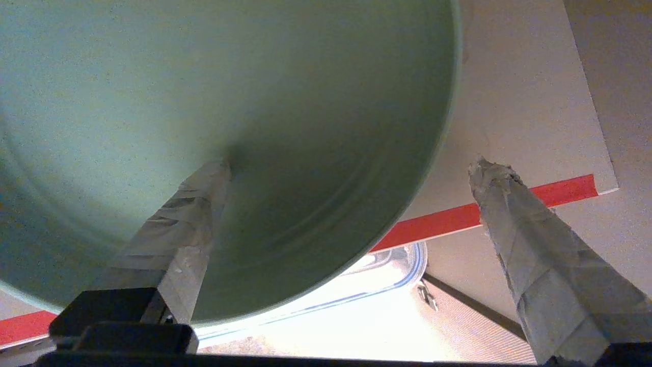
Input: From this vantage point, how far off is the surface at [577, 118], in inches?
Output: Close to 5.7 inches.
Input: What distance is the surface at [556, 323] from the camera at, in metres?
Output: It's about 0.074 metres away.
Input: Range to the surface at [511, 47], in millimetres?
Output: 149 millimetres from the camera.
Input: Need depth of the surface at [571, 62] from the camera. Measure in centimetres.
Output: 14.7 centimetres from the camera.
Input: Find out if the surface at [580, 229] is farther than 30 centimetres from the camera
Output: No
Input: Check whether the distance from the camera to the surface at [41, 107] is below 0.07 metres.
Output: No
